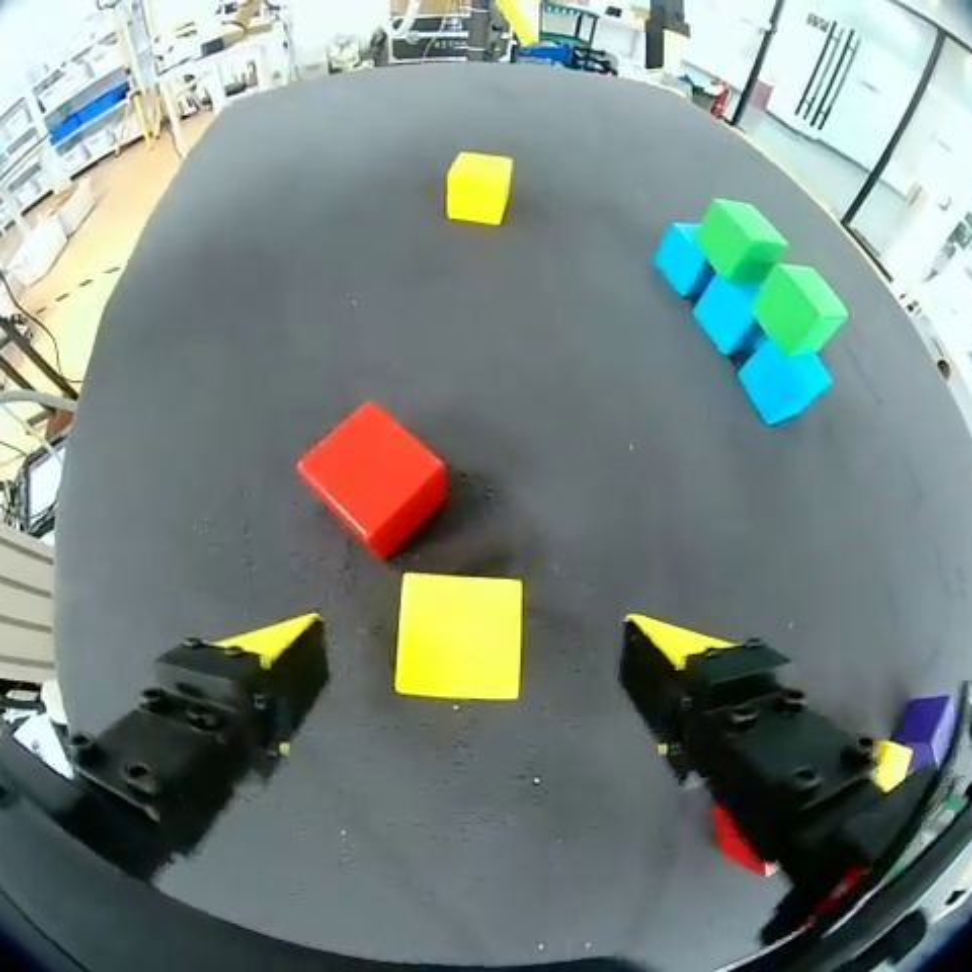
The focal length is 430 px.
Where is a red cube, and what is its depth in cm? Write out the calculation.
Position in the image: (371, 476)
Opposite edges: (338, 515), (415, 438)
Size in pixels = √((415 − 338)² + (515 − 438)²) = 109 px
Actual size ≈ 2.9 cm
Distance = focal length × actual size / size in pixels = 430 × 2.9 / 109 = 11.4 cm
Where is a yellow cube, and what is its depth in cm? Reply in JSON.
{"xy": [456, 634], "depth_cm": 9.3}
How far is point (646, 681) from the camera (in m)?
0.080
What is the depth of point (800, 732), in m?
0.044
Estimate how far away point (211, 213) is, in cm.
20.2
